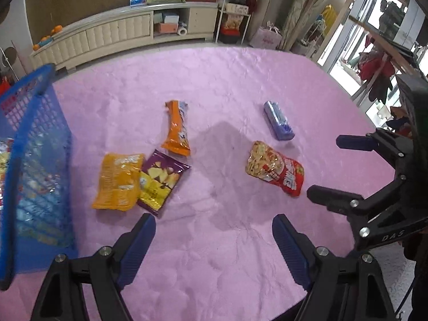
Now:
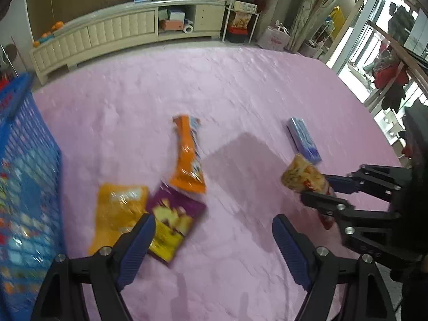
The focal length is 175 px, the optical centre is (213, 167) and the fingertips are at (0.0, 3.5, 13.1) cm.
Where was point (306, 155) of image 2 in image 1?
[278, 130]
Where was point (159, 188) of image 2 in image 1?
[153, 154]
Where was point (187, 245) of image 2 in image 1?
[174, 197]
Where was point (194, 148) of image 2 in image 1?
[181, 123]
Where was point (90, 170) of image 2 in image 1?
[97, 144]
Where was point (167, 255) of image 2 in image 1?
[157, 206]
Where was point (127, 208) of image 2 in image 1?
[126, 169]
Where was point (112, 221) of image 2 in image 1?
[114, 181]
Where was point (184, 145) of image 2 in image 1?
[174, 121]
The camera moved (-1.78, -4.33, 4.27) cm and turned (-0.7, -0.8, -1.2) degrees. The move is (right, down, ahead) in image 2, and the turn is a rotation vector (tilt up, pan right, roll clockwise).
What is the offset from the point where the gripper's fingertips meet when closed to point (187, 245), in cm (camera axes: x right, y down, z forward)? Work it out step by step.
Same point in image 1: (174, 197)
Lens distortion: too large to triangulate
Depth ≈ 16.0 cm
Right of the camera ≈ -2.5 cm
Down from the camera ≈ 7.7 cm
From the fingertips = (right, down, depth) - fingertips = (-2.5, 7.7, 16.0) - (0.0, 3.5, 13.1) = (-2.5, 4.2, 2.9) cm
Would the fingertips close on that exact spot? no
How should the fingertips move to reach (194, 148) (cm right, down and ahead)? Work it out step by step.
Same point in image 1: (181, 123)
Lens distortion: too large to triangulate
Depth ≈ 18.3 cm
Right of the camera = (x - centre x) × depth / focal length = (194 - 213) × 18.3 / 175 = -2.0 cm
Down from the camera = (y - centre y) × depth / focal length = (148 - 167) × 18.3 / 175 = -2.0 cm
From the fingertips = (right, down, depth) - fingertips = (-2.0, -2.0, 18.3) - (0.0, 3.5, 13.1) = (-2.0, -5.5, 5.2) cm
Would the fingertips close on that exact spot? no
